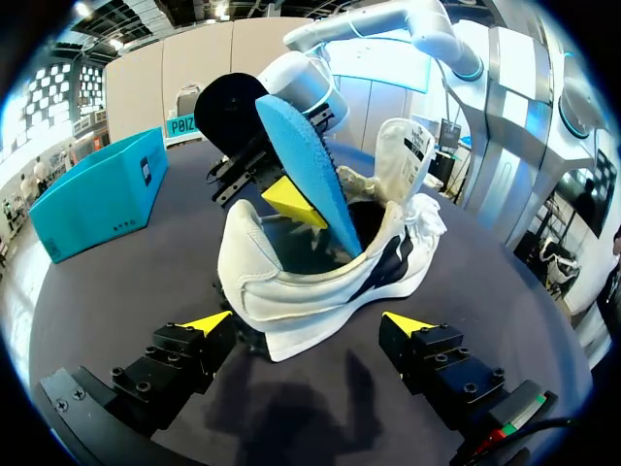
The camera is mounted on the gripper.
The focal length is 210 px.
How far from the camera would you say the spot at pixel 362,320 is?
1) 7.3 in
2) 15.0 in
1) 7.3 in
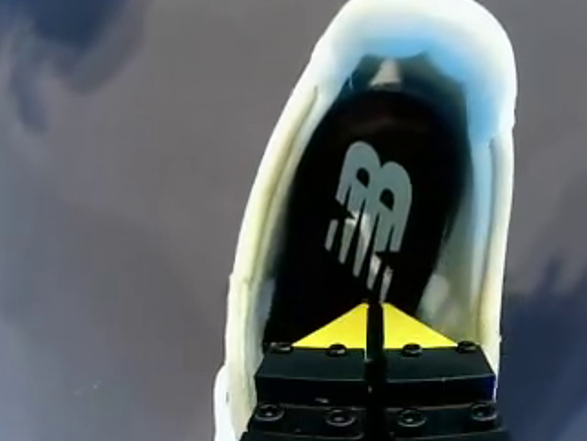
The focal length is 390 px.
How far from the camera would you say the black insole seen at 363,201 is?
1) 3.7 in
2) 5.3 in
2) 5.3 in
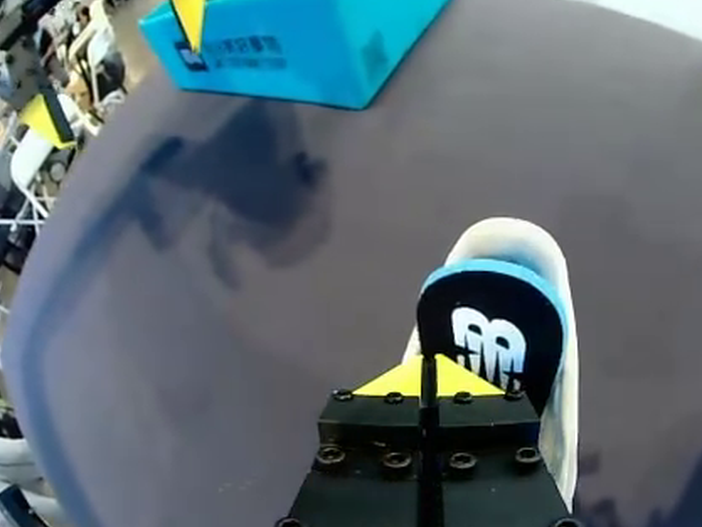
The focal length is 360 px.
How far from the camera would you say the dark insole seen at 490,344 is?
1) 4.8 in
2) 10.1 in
1) 4.8 in
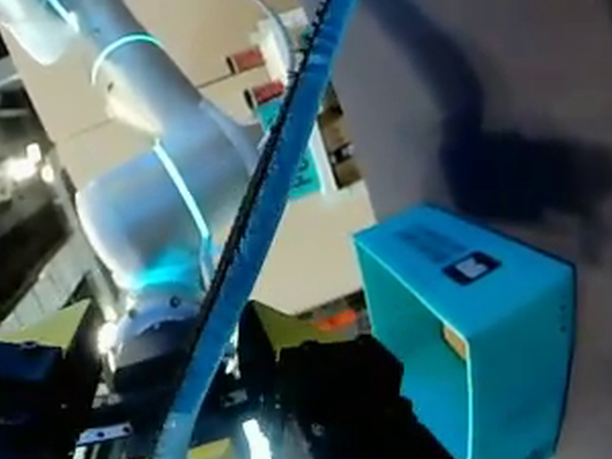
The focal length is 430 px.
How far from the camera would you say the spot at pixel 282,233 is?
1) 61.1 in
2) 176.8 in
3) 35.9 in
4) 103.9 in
4) 103.9 in
